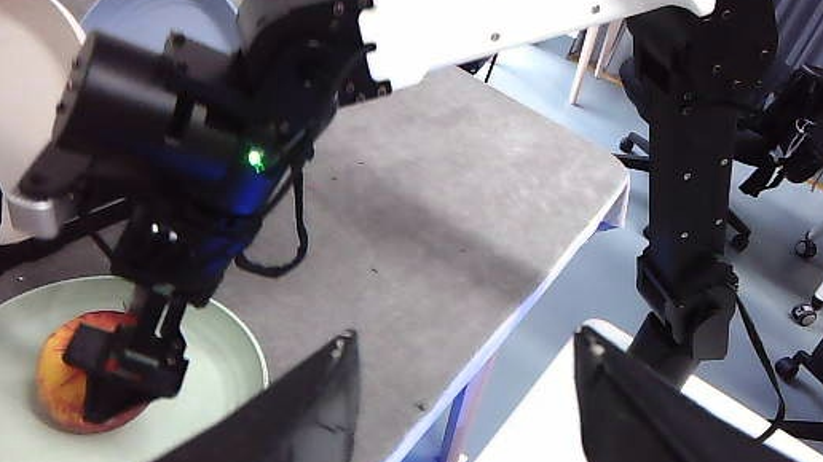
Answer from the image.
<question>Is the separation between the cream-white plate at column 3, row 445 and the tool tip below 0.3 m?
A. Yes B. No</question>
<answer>B. No</answer>
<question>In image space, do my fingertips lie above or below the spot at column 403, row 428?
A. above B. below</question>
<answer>A. above</answer>
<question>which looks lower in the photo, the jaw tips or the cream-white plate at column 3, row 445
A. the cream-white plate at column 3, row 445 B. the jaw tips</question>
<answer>A. the cream-white plate at column 3, row 445</answer>
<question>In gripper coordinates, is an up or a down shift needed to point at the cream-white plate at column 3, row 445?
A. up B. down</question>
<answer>B. down</answer>
